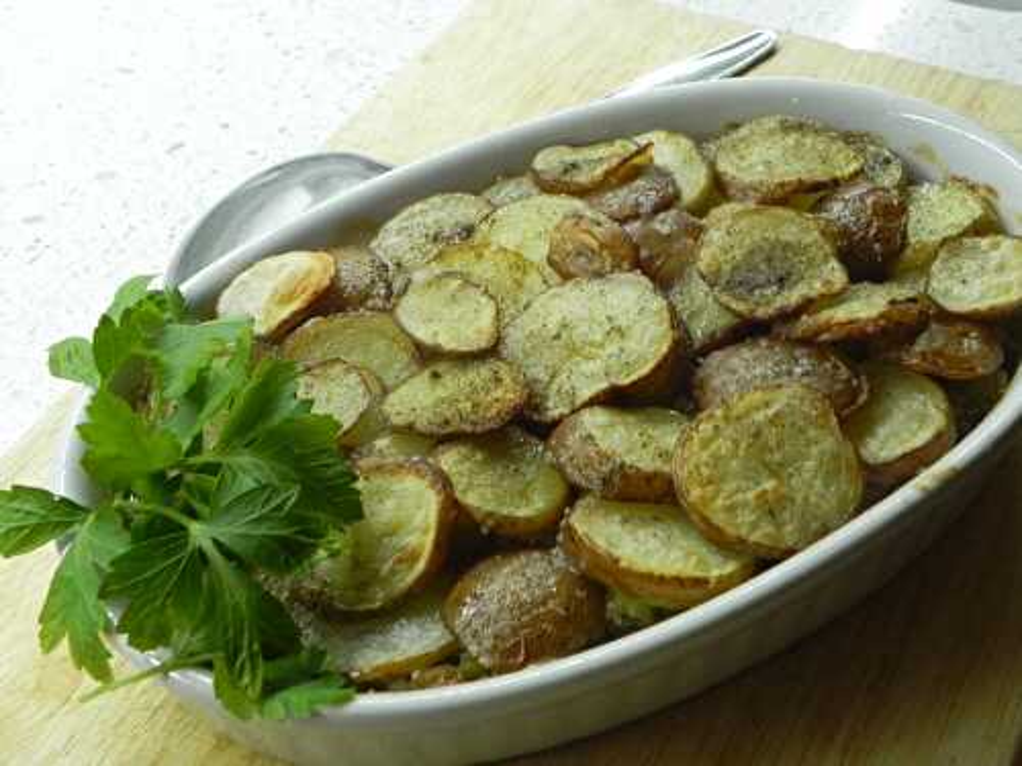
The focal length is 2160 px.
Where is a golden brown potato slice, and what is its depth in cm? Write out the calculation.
Position in the image: (651, 552)
Endpoints: (565, 525), (747, 579)
Apparent size = √((747 - 565)² + (579 - 525)²) = 190 px
Physical size ≈ 5.1 cm
Depth = focal length × physical size / apparent size = 2160 × 5.1 / 190 = 58.0 cm
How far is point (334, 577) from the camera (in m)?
0.59
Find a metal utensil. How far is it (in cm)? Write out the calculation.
Position in the image: (348, 172)
Endpoints: (164, 276), (771, 37)
Apparent size = √((771 - 164)² + (276 - 37)²) = 652 px
Physical size ≈ 23.8 cm
Depth = focal length × physical size / apparent size = 2160 × 23.8 / 652 = 78.8 cm
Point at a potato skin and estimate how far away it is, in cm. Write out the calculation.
Position in the image: (524, 609)
Endpoints: (444, 615), (601, 605)
Apparent size = √((601 - 444)² + (615 - 605)²) = 157 px
Physical size ≈ 4.2 cm
Depth = focal length × physical size / apparent size = 2160 × 4.2 / 157 = 57.8 cm
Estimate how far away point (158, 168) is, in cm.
91.0
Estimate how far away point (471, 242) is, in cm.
68.5
